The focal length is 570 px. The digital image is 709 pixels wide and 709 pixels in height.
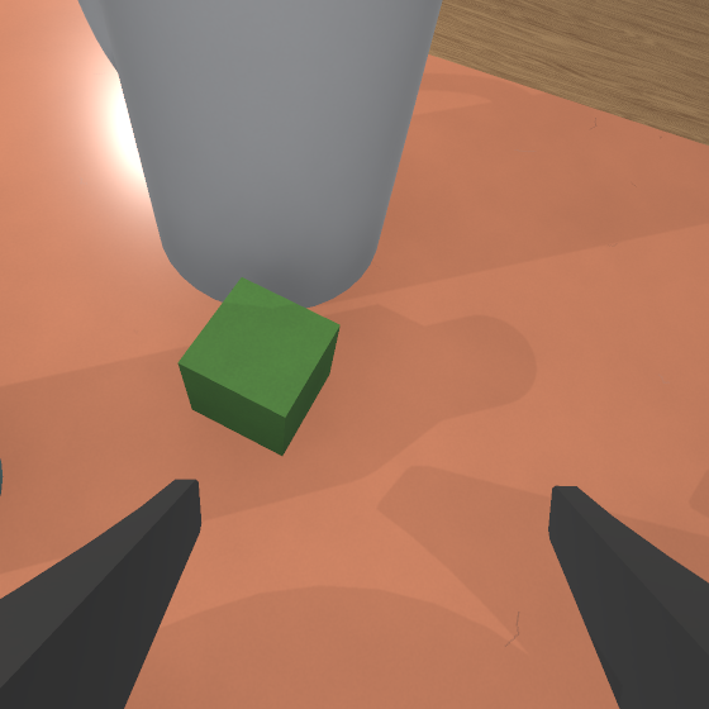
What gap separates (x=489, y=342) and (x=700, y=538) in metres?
0.085

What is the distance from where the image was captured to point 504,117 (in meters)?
0.247

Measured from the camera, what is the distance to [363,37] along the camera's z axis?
109 mm

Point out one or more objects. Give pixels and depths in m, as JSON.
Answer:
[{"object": "cube", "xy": [260, 365], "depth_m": 0.143}, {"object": "mug", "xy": [269, 131], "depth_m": 0.122}]

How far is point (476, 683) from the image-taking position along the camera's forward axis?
14.3cm

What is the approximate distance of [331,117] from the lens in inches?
4.82

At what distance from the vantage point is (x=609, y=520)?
9.7cm

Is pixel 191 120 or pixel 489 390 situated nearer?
pixel 191 120

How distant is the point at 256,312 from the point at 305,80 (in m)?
0.059

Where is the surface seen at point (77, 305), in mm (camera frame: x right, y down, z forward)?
(-86, -15, 178)

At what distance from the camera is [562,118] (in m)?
0.252

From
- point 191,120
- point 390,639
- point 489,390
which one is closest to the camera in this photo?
point 191,120

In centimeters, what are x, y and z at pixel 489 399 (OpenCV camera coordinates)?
(4.3, 1.4, 18.1)

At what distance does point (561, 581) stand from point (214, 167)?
141 mm

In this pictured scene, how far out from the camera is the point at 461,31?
1.439m

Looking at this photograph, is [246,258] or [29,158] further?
[29,158]

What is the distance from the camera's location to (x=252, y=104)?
0.381 ft

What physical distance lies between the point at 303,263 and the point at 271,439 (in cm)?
5.1
